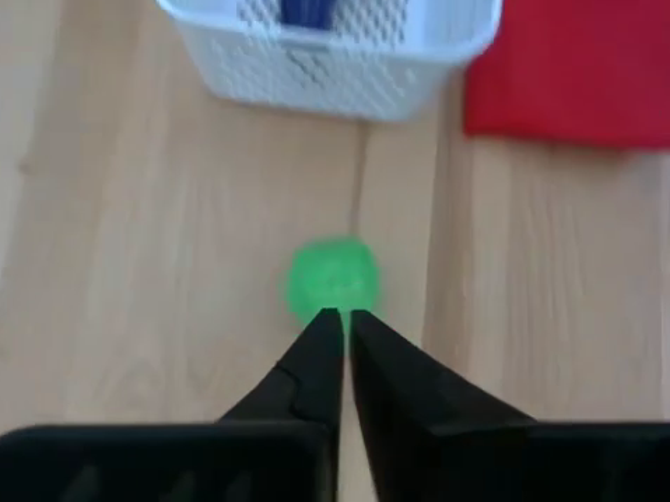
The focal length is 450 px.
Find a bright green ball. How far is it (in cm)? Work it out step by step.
Position in the image: (332, 278)
Endpoints: (288, 283), (378, 283)
Span in the image = 378 - 288 = 90 px
Real span: about 4.5 cm
Distance from the camera = focal length * real span / span in the image = 450 * 4.5 / 90 = 22.5 cm
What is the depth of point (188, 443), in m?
0.036
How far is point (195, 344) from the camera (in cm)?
24.9
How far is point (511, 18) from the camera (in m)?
0.273
